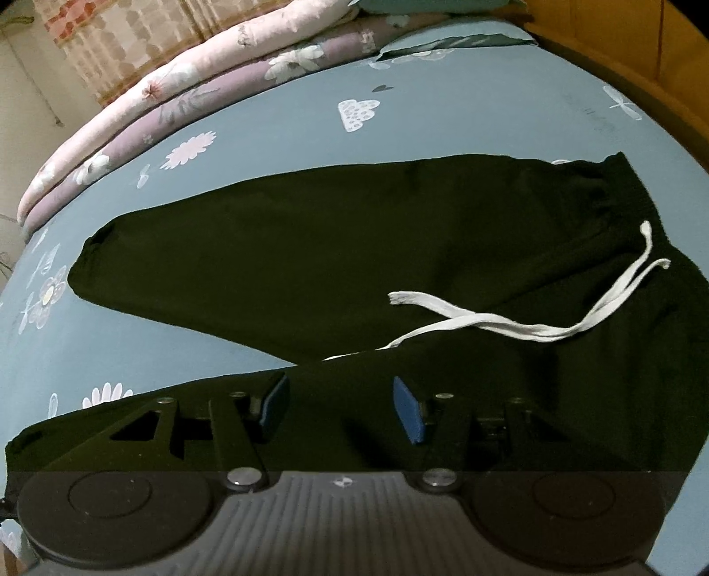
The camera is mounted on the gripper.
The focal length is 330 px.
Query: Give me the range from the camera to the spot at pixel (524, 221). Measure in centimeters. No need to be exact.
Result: About 27 centimeters.
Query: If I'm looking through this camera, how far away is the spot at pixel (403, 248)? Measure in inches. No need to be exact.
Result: I'd estimate 12 inches.
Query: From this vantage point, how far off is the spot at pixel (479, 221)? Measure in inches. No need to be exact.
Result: Roughly 11 inches.
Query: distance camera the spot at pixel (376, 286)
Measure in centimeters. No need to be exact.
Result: The depth is 28 centimeters.
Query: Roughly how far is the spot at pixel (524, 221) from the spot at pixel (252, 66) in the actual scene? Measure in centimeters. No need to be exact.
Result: Approximately 83 centimeters.
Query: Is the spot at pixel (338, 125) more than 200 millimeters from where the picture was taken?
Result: Yes
